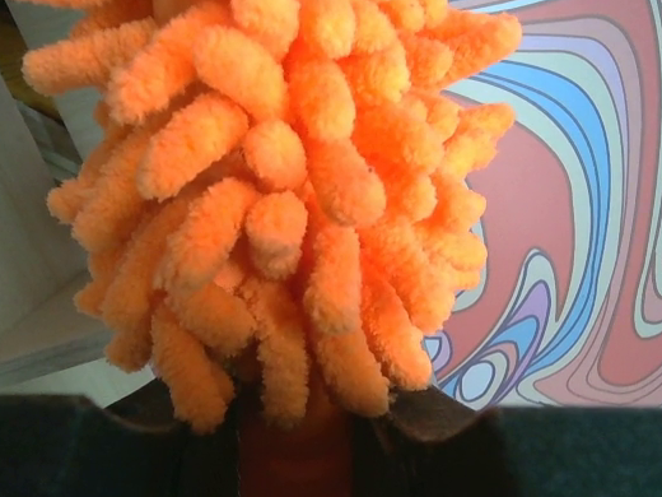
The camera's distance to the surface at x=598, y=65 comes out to 571mm.
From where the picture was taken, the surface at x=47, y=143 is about 325mm away.
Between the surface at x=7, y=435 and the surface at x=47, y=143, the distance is 348mm.
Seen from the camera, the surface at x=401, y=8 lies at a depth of 87mm.
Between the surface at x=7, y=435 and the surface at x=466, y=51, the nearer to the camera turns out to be the surface at x=7, y=435.
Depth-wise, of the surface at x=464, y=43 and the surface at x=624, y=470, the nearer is the surface at x=624, y=470.
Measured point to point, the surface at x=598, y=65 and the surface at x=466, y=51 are 566mm apart.
